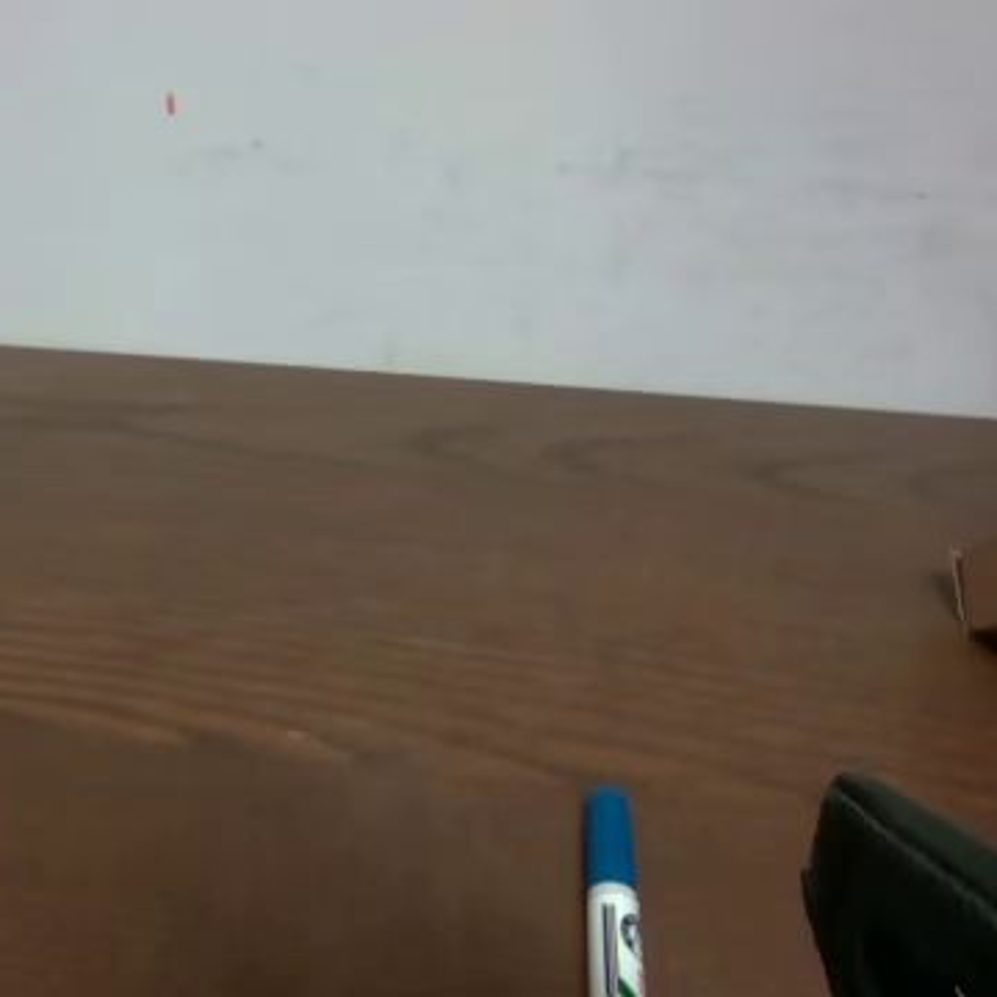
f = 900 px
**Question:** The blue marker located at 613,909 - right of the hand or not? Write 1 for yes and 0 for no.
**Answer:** 1

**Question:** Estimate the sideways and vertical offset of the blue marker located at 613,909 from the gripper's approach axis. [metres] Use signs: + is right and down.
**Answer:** 0.067, 0.148

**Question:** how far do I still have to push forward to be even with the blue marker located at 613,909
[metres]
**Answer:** 0.110

